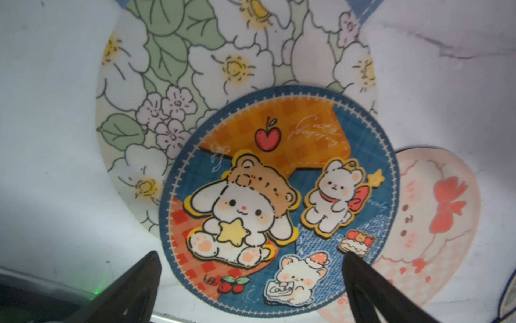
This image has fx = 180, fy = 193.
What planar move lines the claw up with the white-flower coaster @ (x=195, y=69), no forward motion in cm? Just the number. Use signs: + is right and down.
[-3.3, -8.4]
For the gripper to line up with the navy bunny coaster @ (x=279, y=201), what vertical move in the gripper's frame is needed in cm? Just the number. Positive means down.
-0.6
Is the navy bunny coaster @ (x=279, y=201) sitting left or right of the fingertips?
right
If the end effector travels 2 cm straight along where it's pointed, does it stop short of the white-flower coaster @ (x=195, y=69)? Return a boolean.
true
